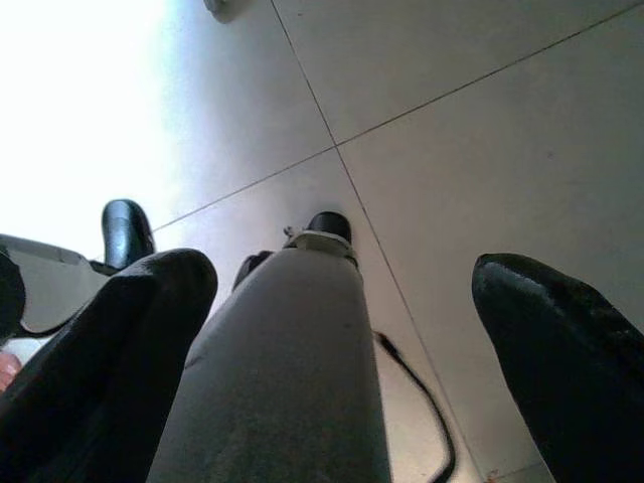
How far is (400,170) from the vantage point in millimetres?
580

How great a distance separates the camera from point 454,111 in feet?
1.86

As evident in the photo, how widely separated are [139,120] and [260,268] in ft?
1.66

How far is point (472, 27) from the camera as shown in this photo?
0.55 metres

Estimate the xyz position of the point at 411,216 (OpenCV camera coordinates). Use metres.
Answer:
(0.128, -0.029, 0.587)

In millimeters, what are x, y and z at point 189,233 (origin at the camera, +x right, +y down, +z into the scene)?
(-196, -5, 606)

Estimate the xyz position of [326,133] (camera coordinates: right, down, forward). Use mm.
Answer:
(7, -147, 580)

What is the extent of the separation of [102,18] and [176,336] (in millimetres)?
663

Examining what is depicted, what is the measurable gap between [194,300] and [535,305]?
7.1 cm

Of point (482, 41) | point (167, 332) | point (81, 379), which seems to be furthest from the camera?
point (482, 41)

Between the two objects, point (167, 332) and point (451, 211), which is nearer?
point (167, 332)

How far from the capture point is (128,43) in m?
0.58

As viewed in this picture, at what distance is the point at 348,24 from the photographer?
560mm

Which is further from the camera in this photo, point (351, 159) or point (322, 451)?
point (351, 159)

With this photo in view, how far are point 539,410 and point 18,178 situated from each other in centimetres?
74.8

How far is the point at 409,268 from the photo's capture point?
0.60 metres

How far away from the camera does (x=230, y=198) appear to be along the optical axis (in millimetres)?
598

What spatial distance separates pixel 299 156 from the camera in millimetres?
585

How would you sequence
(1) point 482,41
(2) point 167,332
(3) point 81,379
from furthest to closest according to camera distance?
(1) point 482,41, (2) point 167,332, (3) point 81,379

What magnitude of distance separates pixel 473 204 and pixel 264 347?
20.52 inches

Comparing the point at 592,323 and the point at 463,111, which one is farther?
the point at 463,111

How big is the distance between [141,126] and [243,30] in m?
0.20

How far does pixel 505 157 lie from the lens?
0.57 m
